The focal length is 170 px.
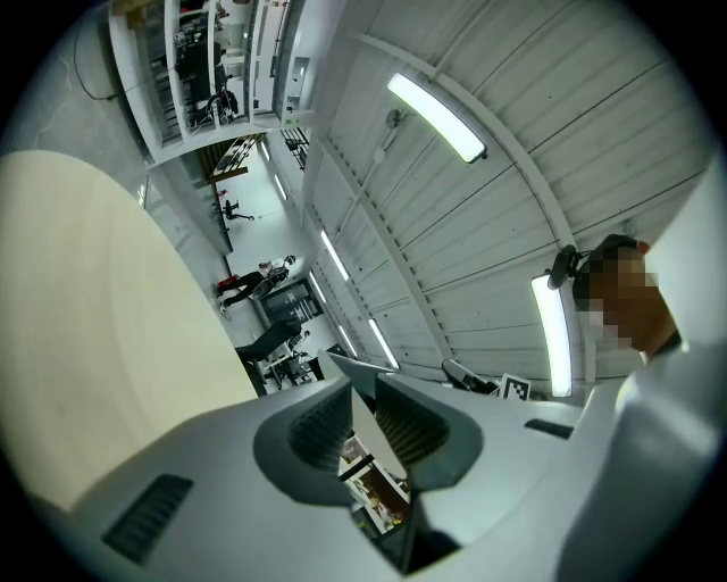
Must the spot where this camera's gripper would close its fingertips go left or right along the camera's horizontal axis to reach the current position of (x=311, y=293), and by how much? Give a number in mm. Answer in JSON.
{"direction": "left", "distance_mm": 1500}

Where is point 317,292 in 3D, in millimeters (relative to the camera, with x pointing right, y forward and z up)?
(-1314, 4785, -22)

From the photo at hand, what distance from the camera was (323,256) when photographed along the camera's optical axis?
4.562 metres

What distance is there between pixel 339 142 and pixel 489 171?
2651mm

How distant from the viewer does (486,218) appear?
56.68 inches

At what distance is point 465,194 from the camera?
4.918 feet

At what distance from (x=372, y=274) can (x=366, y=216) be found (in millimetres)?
1354

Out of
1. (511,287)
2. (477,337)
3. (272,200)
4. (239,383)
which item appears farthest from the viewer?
(272,200)

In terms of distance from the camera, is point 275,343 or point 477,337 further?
point 477,337

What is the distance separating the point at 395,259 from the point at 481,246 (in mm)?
1250

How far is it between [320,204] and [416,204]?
2967 mm

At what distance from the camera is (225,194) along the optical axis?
12.551 ft

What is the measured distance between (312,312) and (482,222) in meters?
4.393

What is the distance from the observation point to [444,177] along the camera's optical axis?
1579 mm

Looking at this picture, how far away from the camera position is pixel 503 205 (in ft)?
4.075

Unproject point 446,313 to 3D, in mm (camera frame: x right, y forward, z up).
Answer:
(1244, 2442, -319)

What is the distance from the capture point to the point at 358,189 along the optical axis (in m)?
2.658

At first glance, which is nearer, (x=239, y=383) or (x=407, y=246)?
(x=239, y=383)

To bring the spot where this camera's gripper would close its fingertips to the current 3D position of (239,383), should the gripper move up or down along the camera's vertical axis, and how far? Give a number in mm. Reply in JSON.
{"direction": "down", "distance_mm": 371}

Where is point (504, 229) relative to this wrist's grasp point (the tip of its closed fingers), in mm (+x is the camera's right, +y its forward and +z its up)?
(1340, 1224, 657)

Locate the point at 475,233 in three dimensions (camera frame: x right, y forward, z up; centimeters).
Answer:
(118.7, 161.1, 62.4)

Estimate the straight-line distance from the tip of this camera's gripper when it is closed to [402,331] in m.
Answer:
3.760

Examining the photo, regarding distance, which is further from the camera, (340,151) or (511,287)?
(340,151)

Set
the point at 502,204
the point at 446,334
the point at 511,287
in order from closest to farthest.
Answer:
1. the point at 502,204
2. the point at 511,287
3. the point at 446,334

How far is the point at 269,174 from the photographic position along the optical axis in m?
4.179

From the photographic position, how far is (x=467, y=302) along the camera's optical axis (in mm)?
2071

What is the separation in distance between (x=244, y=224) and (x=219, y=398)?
16.709 ft
